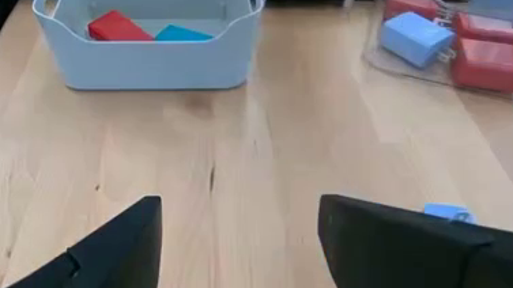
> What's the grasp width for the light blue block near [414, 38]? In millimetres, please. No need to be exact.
About 60 mm, judging by the image.
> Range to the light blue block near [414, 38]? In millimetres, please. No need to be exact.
Somewhere near 436 mm.
